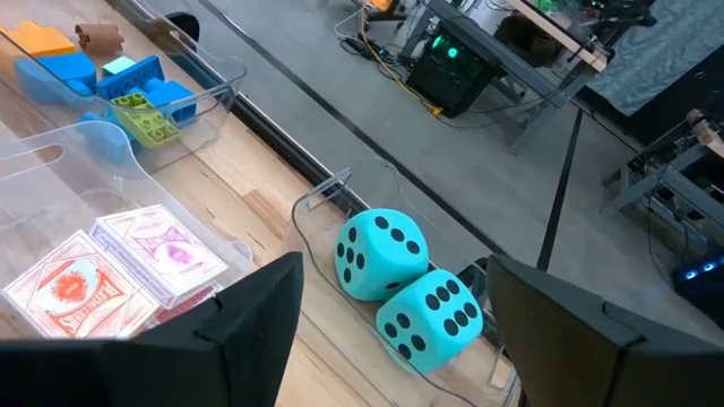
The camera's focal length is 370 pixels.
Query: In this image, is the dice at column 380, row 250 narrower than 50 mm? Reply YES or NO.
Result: NO
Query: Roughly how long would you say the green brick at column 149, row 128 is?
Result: It's about 70 mm long.
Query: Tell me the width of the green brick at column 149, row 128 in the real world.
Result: Somewhere near 31 mm.
